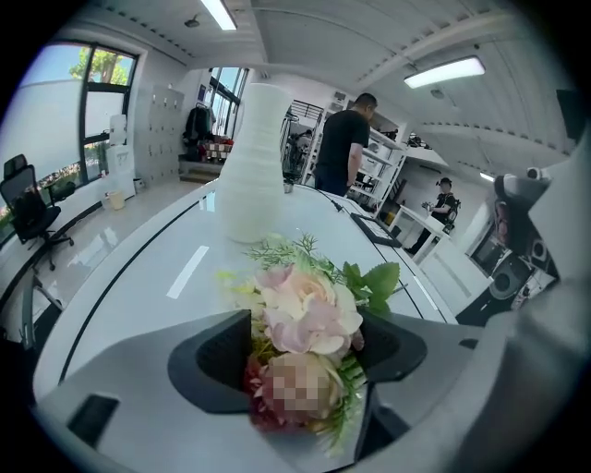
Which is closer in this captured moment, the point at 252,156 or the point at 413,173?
the point at 252,156

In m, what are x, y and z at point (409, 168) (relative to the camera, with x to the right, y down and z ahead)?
(3.918, -2.445, 3.800)

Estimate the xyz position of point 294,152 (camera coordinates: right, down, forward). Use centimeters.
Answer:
(-10.7, -250.3, 370.3)

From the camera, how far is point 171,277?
0.12 meters

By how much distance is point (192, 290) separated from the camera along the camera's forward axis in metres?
0.11

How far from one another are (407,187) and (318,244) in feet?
18.44

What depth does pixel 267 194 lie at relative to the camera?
0.16 m

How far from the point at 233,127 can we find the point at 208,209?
6.41m

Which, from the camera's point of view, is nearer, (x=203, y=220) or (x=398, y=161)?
(x=203, y=220)

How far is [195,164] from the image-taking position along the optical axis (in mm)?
2554

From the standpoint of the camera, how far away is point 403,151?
228.9 centimetres

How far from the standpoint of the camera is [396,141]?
7.997 feet

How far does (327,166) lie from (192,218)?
111.0 centimetres

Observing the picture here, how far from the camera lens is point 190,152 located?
259.7 centimetres

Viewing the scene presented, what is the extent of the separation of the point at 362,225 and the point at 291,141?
4237 millimetres

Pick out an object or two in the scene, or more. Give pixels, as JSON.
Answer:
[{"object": "flowers", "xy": [309, 310]}]

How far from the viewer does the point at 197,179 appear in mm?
2422

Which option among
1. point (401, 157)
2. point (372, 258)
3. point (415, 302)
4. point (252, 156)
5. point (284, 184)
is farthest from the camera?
point (401, 157)
